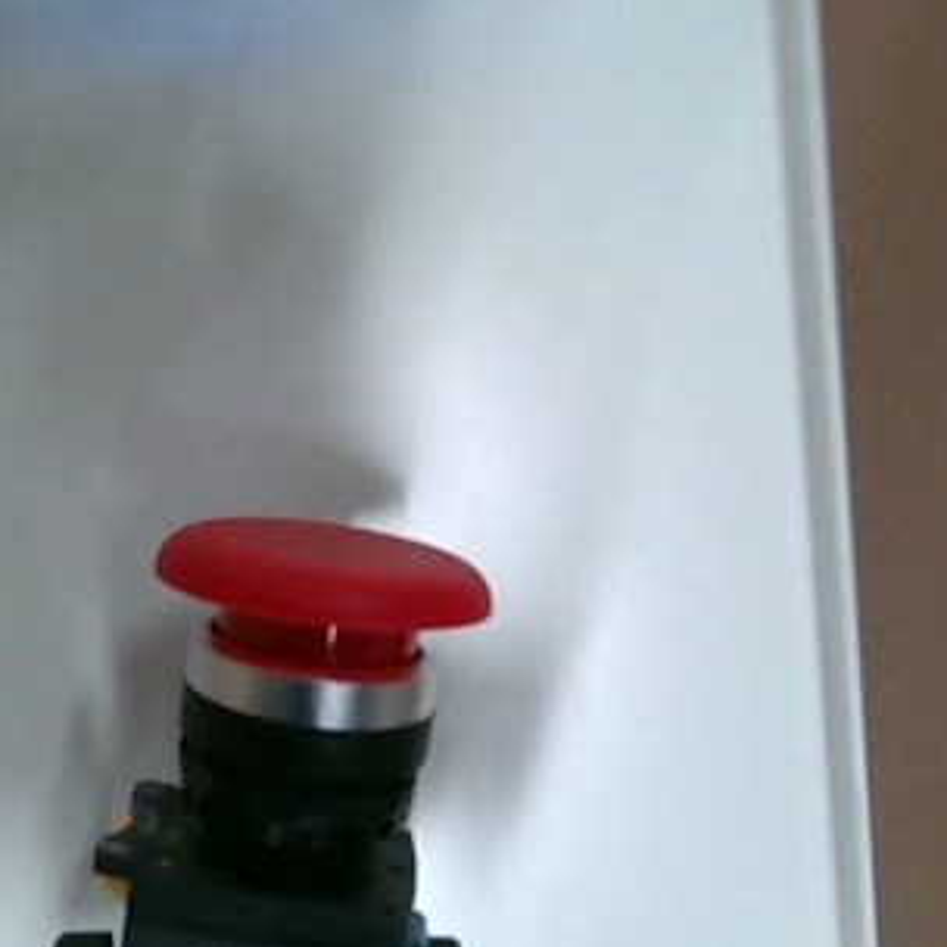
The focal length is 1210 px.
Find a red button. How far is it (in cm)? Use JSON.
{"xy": [316, 580], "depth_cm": 13.0}
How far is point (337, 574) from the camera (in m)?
0.131
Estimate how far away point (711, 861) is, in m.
0.214
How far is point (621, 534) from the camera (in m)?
0.202
